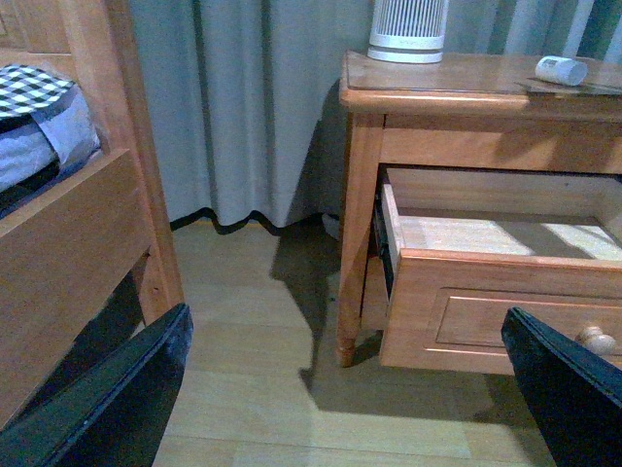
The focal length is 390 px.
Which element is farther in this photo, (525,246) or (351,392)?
(351,392)

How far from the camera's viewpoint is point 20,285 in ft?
1.08

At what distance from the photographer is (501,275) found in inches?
12.44

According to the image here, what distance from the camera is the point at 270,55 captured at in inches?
32.06

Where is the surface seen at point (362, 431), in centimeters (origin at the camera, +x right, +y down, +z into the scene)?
(7.9, 29.6, 59.4)

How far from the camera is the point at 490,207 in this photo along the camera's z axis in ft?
1.72

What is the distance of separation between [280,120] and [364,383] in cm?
58.4

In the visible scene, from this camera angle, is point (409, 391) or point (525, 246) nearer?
point (525, 246)

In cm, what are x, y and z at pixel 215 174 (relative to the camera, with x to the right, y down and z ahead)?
(-24.4, -16.4, 99.1)

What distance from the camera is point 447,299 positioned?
0.33m

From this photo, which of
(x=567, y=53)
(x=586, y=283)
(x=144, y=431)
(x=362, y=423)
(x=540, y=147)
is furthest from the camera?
(x=567, y=53)

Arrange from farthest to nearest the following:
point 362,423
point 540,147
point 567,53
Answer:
1. point 567,53
2. point 362,423
3. point 540,147

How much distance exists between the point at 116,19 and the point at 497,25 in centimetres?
71.2

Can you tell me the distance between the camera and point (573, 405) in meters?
0.08

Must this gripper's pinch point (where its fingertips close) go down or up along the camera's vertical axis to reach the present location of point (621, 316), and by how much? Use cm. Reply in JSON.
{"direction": "down", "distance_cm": 4.5}

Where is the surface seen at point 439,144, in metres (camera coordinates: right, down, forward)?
(0.153, -0.112, 0.460)

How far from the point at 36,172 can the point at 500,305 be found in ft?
1.49

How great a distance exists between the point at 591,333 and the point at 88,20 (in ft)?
1.94

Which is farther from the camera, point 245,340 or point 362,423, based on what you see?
point 245,340

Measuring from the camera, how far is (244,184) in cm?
103.5

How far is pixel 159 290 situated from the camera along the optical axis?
609 millimetres

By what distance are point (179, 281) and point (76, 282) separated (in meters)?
0.23

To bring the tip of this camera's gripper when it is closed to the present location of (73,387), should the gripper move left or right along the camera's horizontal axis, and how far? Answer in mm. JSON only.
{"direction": "left", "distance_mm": 51}

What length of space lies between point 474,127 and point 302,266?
589 mm

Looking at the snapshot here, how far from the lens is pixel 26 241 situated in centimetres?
33.5

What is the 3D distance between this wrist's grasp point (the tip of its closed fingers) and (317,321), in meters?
0.71

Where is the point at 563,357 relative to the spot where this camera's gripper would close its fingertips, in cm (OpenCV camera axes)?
(4.2, 0.3, -2.3)
